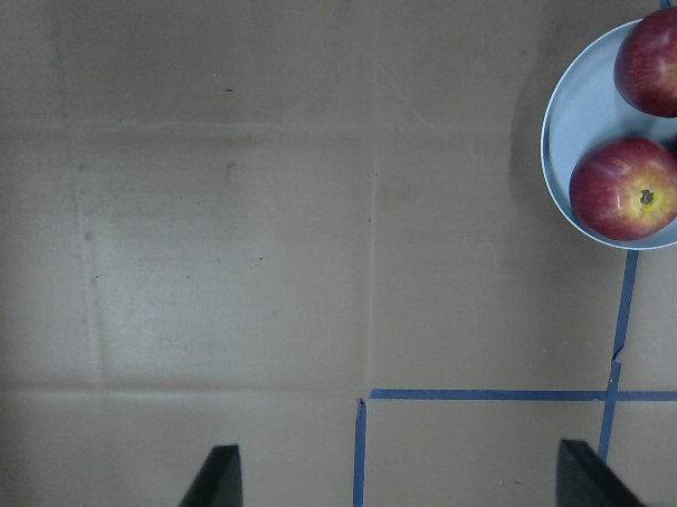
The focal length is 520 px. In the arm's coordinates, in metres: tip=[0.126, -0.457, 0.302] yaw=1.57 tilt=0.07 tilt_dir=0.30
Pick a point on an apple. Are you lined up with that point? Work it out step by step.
Apple: pixel (627, 187)
Where the gripper would land: (366, 277)
Gap right in the picture ≈ 0.189 m
Gap up in the picture ≈ 0.076 m
Picture right, in the arm's axes = (cos(yaw), sin(yaw)) = (cos(1.57), sin(1.57)) = (0.001, 1.000)
Picture up, in the arm's axes = (-sin(yaw), cos(yaw)) = (-1.000, 0.001)
Move = gap right * picture right + gap up * picture up = 0.189 * (0.001, 1.000) + 0.076 * (-1.000, 0.001) = (-0.076, 0.189) m
New position = tip + move = (0.126, -0.457) + (-0.076, 0.189) = (0.050, -0.268) m
Distance to move = sqrt((-0.076)^2 + 0.189^2) = 0.204 m
Lined up (within 0.02 m)? 0.204 >= 0.02, so no
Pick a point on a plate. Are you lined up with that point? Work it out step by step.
Plate: pixel (587, 112)
Where the gripper would land: (366, 277)
Gap right in the picture ≈ 0.182 m
Gap up in the picture ≈ 0.136 m
Picture right, in the arm's axes = (cos(yaw), sin(yaw)) = (cos(1.57), sin(1.57)) = (0.001, 1.000)
Picture up, in the arm's axes = (-sin(yaw), cos(yaw)) = (-1.000, 0.001)
Move = gap right * picture right + gap up * picture up = 0.182 * (0.001, 1.000) + 0.136 * (-1.000, 0.001) = (-0.136, 0.182) m
New position = tip + move = (0.126, -0.457) + (-0.136, 0.182) = (-0.010, -0.275) m
Distance to move = sqrt((-0.136)^2 + 0.182^2) = 0.227 m
Lined up (within 0.02 m)? 0.227 >= 0.02, so no
